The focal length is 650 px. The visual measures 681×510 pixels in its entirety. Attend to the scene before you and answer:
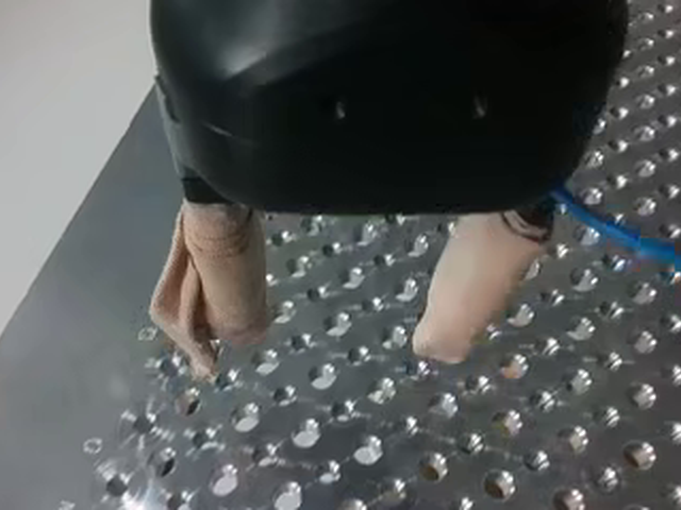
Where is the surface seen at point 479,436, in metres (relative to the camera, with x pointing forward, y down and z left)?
(0.204, 0.057, -0.044)

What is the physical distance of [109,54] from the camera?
309 mm

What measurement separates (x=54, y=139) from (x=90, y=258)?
6.9cm

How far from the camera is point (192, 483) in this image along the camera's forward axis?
0.194m

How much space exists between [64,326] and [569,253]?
185 millimetres

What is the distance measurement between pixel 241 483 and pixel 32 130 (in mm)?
183

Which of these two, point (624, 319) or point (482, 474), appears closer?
point (482, 474)

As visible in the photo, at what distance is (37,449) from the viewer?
20.0cm

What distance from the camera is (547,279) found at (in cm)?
23.8

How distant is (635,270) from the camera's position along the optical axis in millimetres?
240

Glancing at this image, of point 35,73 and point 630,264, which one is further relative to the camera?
point 35,73

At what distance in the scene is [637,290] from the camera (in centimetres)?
23.5

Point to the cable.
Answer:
(652,253)

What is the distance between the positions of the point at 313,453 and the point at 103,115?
0.179m

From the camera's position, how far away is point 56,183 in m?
0.263

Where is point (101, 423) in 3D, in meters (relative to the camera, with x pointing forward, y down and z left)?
(0.205, 0.055, 0.077)

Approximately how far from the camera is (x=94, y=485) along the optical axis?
0.636 feet

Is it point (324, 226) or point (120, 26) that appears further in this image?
point (120, 26)
